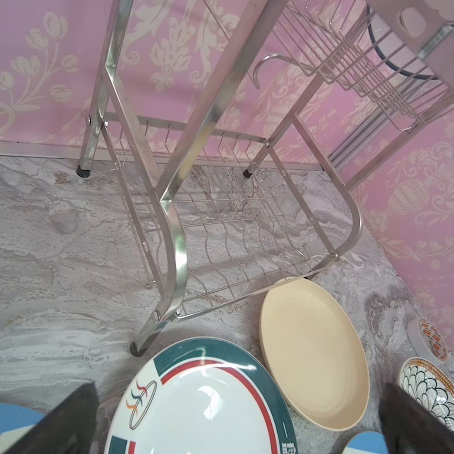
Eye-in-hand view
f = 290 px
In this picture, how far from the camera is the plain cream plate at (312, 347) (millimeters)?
Approximately 446 mm
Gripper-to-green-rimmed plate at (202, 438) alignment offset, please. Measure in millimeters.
34 mm to the left and 218 mm down
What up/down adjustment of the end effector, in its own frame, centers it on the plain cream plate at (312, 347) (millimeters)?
258 mm down
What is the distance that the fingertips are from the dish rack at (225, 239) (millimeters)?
Approximately 378 mm
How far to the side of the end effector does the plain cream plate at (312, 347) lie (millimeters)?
117 mm to the right
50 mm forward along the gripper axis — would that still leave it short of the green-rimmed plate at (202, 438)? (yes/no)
Yes
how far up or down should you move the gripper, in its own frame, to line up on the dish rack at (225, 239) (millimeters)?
131 mm down
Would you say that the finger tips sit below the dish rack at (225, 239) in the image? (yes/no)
Yes
